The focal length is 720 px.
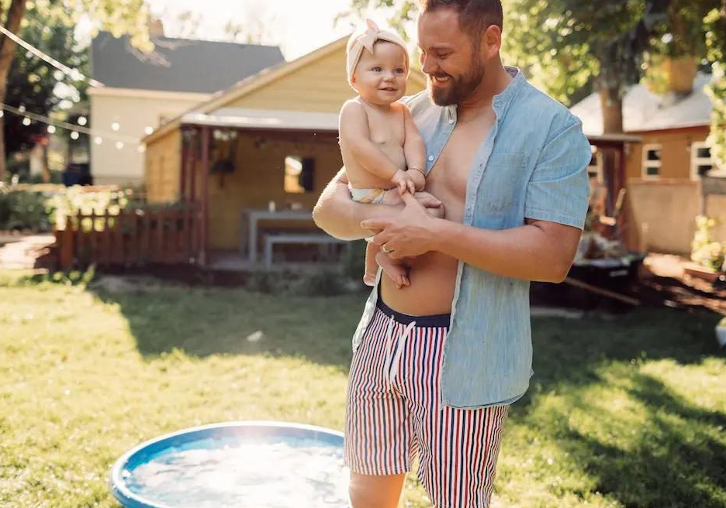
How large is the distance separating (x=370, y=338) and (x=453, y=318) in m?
0.37

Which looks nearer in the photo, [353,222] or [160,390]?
[353,222]

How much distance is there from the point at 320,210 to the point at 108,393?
12.5ft

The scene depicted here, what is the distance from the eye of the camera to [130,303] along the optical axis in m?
9.38

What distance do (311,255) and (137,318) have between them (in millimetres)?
7084

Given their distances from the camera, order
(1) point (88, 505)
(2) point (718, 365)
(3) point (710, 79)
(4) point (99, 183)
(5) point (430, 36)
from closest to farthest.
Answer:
1. (5) point (430, 36)
2. (1) point (88, 505)
3. (2) point (718, 365)
4. (3) point (710, 79)
5. (4) point (99, 183)

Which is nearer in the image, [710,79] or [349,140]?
[349,140]

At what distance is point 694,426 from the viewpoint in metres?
5.27

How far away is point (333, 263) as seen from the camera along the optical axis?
14.4 meters

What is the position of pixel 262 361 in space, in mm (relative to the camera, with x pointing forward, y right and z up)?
(6749, -939, -1004)

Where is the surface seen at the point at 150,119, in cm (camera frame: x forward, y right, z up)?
(2843, -839, 530)

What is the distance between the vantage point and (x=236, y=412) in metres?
5.30

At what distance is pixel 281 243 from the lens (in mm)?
16841

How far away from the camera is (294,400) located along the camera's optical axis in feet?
18.3

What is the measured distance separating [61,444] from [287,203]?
41.7 ft

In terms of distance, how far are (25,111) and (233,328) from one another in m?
31.0

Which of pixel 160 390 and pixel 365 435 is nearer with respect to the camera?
pixel 365 435

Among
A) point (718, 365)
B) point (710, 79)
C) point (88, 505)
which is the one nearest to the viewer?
point (88, 505)

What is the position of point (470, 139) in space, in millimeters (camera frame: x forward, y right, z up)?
(2361, 350, 372)

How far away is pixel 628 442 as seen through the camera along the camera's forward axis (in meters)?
4.94

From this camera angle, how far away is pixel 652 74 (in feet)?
64.7

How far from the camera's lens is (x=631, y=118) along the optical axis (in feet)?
73.5

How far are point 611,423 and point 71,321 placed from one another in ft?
19.0
